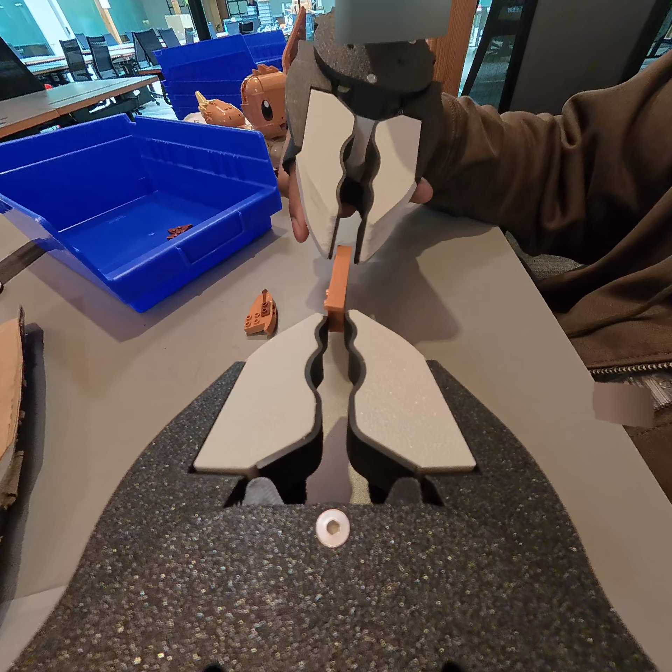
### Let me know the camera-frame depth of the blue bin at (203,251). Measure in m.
0.280m.

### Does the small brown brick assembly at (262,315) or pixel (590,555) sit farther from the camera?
The small brown brick assembly at (262,315).

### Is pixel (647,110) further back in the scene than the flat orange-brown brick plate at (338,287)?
Yes.

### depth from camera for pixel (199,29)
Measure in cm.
108.7cm.

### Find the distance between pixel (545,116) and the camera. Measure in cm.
30.1cm.

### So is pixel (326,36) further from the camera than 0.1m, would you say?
Yes.

